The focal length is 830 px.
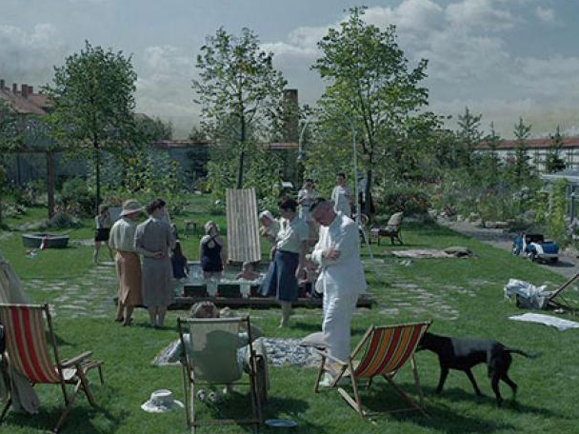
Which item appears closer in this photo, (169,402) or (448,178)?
(169,402)

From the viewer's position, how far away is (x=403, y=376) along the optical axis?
27.5 feet

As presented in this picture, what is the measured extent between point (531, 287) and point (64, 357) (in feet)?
24.0

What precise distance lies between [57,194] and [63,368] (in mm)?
26124

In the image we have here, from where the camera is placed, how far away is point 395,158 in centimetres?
2984

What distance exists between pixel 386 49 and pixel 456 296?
17273 millimetres

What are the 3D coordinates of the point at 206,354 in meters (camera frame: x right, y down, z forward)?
(-0.72, 1.18, 7.00)

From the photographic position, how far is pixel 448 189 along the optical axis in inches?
1251

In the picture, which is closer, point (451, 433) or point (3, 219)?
point (451, 433)

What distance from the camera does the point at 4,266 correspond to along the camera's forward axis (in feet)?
31.1

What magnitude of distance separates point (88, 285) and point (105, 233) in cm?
314

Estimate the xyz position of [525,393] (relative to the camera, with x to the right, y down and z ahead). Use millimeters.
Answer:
(2191, 1655, 7828)

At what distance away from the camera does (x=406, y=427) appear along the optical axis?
6.77 metres

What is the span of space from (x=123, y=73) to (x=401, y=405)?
24.0 m

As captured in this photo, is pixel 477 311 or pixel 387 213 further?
pixel 387 213

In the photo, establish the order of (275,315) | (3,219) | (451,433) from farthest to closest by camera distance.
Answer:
1. (3,219)
2. (275,315)
3. (451,433)

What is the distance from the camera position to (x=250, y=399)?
730cm

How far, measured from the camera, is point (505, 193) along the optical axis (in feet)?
97.1

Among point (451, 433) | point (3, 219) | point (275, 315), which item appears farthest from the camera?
point (3, 219)

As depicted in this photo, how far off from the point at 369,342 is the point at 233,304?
532 cm

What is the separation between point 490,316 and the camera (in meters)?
11.8

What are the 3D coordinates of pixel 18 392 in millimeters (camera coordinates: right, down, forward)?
(-2278, 1476, 6743)

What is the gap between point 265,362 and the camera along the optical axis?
7.21 m
